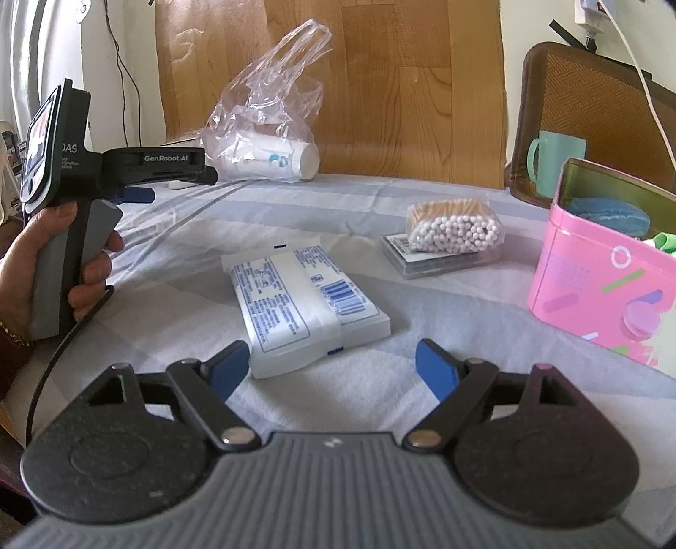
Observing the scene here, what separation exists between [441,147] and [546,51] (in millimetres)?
270

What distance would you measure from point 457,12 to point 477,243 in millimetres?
442

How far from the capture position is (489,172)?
48.5 cm

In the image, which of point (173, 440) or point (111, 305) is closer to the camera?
point (173, 440)

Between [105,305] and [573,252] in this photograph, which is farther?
[105,305]

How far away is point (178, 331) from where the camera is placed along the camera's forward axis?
18.7cm

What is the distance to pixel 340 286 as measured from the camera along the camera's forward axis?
0.630 feet

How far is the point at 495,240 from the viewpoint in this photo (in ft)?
0.685

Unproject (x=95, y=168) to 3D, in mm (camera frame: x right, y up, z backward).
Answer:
(-171, 74, -174)

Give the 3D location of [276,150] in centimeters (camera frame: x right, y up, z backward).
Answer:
(-8.1, 18.2, -45.5)

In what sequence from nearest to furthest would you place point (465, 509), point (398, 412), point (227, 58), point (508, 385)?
point (465, 509) → point (508, 385) → point (398, 412) → point (227, 58)

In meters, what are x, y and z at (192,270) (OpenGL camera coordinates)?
(-0.118, 0.000, -0.255)

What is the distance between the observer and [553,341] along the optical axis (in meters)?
0.154

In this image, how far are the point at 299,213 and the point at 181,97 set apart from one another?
571 millimetres

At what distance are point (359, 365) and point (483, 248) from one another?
130 mm

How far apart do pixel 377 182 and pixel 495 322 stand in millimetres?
333

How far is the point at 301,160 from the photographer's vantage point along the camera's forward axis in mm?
451

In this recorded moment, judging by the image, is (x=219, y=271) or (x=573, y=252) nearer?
(x=573, y=252)

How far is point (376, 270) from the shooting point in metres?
0.235

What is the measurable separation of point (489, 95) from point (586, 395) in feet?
1.602

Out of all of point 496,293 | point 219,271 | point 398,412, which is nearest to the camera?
point 398,412

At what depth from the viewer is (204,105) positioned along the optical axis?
628 mm

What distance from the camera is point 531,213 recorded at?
336mm
